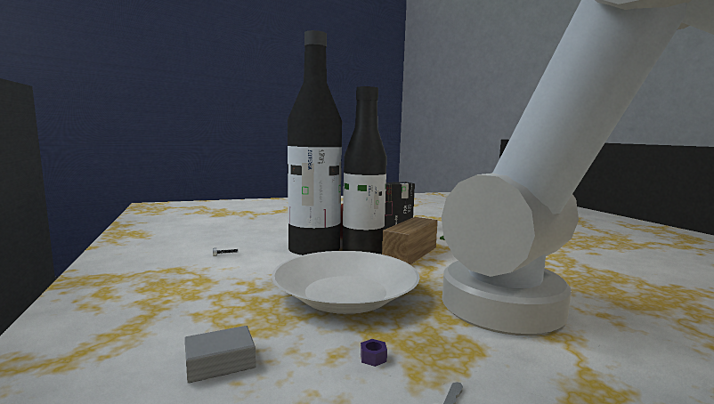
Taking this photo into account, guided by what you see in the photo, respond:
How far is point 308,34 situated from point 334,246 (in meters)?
0.289

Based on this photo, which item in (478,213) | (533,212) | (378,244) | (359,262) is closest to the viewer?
(533,212)

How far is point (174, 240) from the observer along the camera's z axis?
60.5 cm

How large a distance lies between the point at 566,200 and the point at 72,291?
494 mm

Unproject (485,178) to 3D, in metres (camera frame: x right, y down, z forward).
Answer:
(0.112, -0.020, 0.338)

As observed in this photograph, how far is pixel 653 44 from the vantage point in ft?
0.890

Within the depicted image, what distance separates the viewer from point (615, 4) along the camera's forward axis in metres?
0.258

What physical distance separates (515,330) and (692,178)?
68.1 cm

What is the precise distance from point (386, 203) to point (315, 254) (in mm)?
229

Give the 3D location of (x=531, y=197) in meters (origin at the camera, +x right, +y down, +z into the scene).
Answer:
(0.146, -0.004, 0.324)

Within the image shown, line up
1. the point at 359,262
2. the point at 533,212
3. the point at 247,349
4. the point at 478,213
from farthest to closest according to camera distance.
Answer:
the point at 359,262
the point at 478,213
the point at 533,212
the point at 247,349

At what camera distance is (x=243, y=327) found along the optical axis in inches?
12.04

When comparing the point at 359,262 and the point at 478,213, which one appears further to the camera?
the point at 359,262

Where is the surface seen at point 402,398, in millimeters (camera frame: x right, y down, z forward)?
(30, 129, 255)

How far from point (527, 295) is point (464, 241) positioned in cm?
7.0

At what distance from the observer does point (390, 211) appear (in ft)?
2.220

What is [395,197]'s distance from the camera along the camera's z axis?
2.220 feet

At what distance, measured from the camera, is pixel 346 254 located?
0.484 metres

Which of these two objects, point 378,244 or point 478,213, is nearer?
point 478,213

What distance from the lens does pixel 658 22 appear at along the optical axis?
26.3cm

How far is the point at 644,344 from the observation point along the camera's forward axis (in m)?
0.326

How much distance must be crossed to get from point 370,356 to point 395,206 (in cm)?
40.9
